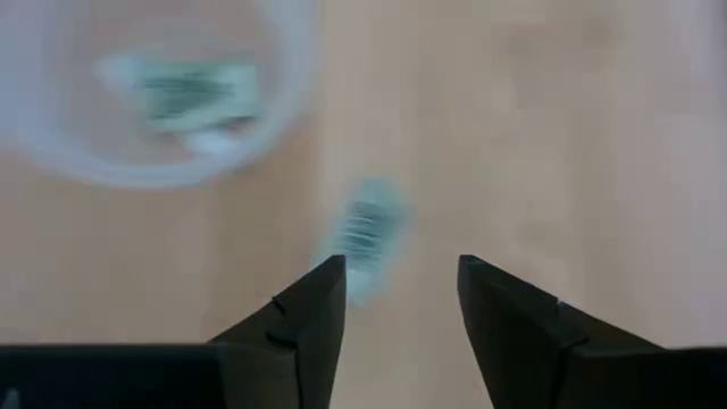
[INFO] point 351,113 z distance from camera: 19 centimeters
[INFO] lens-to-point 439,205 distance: 19 centimeters
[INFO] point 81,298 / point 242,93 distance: 11 centimeters
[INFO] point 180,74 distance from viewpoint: 17 centimeters
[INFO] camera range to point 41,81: 16 centimeters
